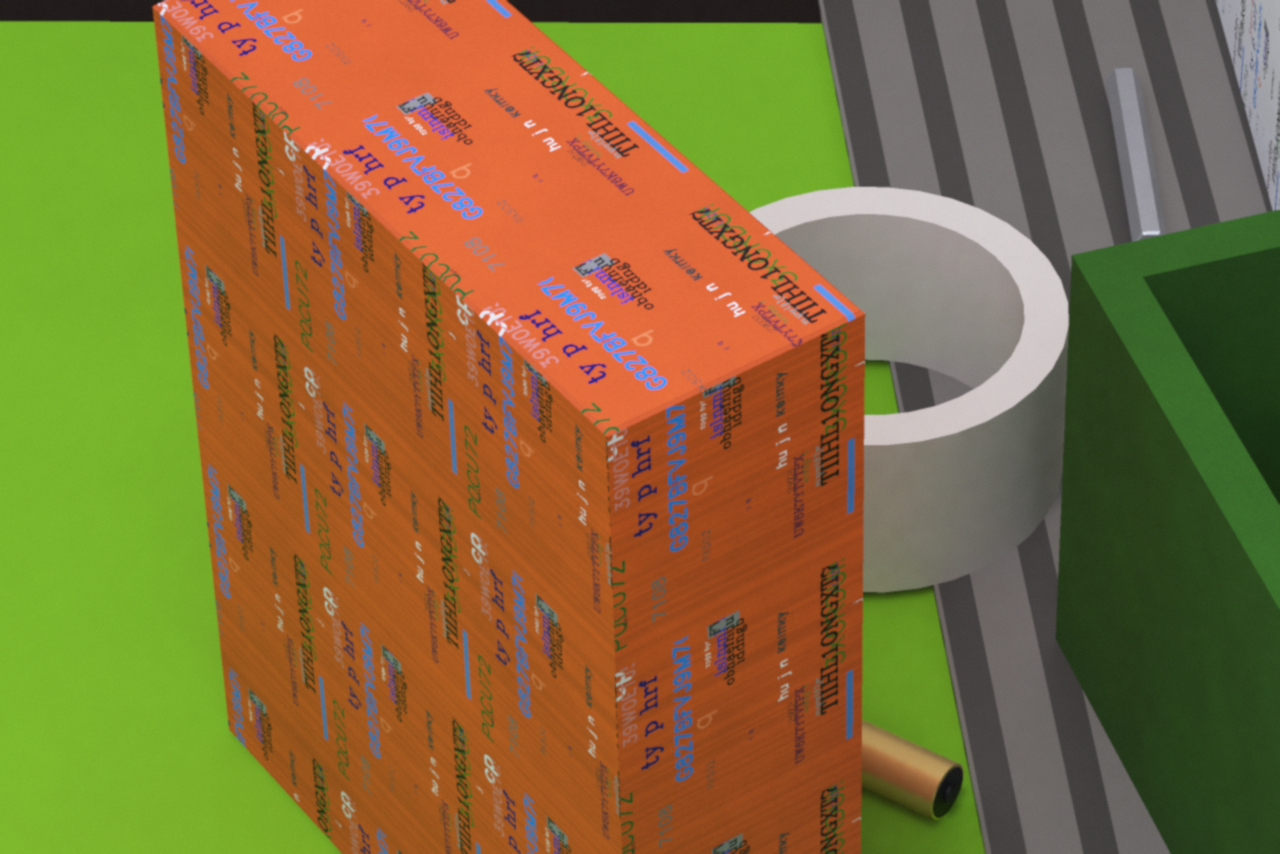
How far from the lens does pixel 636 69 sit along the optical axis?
142.6 cm

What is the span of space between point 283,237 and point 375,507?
0.062m

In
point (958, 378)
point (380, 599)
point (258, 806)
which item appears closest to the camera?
point (380, 599)

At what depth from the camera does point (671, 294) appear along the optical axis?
3.340 ft

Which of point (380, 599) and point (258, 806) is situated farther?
point (258, 806)

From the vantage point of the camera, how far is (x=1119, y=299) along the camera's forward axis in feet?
3.800

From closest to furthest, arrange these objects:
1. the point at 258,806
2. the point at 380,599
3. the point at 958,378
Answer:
1. the point at 380,599
2. the point at 258,806
3. the point at 958,378

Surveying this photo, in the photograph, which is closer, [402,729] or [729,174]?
[402,729]

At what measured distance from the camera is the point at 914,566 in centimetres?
125.9

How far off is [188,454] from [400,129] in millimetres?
269

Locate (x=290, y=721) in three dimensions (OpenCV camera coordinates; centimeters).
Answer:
(-8.1, 6.8, 119.8)

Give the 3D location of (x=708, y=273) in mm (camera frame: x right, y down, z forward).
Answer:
(13, -30, 1023)

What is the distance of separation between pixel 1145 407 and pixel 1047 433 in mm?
122

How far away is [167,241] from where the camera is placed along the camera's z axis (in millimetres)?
1375

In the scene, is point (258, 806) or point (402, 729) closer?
point (402, 729)

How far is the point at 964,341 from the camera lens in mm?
1311

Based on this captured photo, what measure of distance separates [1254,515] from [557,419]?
178mm

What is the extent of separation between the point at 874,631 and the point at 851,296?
0.100 m

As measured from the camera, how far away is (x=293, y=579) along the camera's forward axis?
116.0 cm

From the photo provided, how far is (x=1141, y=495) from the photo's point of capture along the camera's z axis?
3.800ft

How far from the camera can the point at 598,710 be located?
1.045 m

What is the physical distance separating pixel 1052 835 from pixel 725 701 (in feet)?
0.554

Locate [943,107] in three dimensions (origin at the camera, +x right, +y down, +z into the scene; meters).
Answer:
(0.082, -0.086, 1.405)
